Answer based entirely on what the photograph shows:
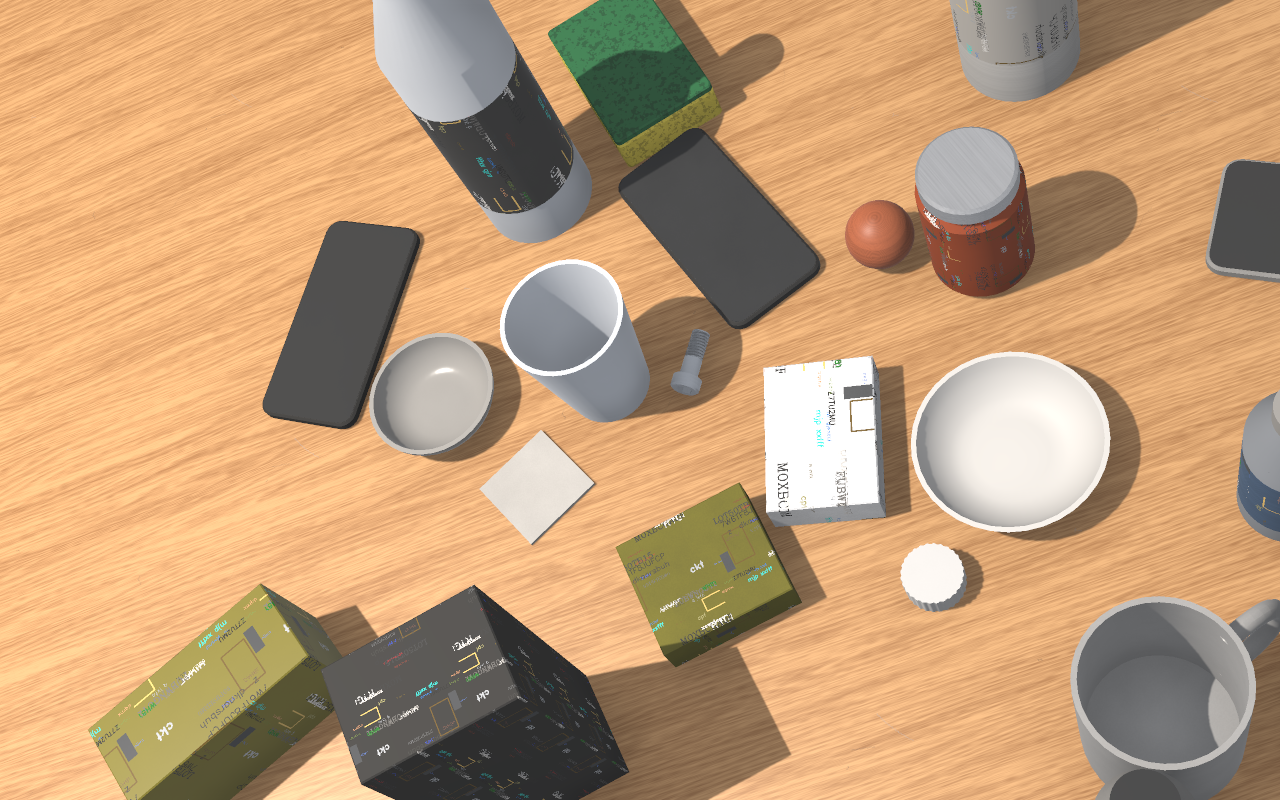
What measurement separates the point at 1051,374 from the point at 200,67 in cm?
70.8

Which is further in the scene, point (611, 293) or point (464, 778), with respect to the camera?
point (611, 293)

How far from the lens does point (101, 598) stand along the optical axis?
1.08m

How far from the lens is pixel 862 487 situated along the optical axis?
0.93m

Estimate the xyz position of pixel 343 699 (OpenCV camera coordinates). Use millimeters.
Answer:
(-147, 148, 796)

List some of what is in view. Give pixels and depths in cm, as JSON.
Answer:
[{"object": "jar", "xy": [975, 211], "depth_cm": 89.7}, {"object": "bolt", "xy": [691, 364], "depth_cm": 100.8}]

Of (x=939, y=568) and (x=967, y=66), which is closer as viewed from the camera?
(x=939, y=568)

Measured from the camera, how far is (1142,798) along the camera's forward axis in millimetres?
700

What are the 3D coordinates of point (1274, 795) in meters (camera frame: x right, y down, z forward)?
(0.326, 0.203, 0.827)

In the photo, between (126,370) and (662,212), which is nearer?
(662,212)

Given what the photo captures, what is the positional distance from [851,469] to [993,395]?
9.7cm

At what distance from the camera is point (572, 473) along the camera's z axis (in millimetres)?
1015

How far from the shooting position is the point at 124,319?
1.17 metres

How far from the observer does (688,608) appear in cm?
92.9

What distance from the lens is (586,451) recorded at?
102.2 cm

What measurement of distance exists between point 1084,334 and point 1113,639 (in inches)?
8.34

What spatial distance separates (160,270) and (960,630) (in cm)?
64.1

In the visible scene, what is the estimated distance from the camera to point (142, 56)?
4.197ft
